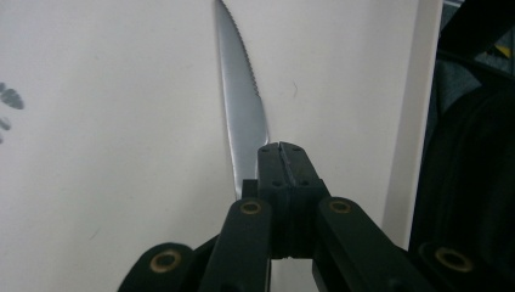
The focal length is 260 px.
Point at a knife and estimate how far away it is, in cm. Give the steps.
Pixel: (245, 118)
Edges: (224, 100), (257, 95)
Span in pixels = √((257 − 224)² + (100 − 95)²) = 33 px
Real span ≈ 1.9 cm
Distance = focal length × real span ÷ span in pixels = 260 × 1.9 ÷ 33 = 15.0 cm
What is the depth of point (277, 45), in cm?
16.0
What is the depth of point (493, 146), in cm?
17.6
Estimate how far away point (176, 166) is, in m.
0.140
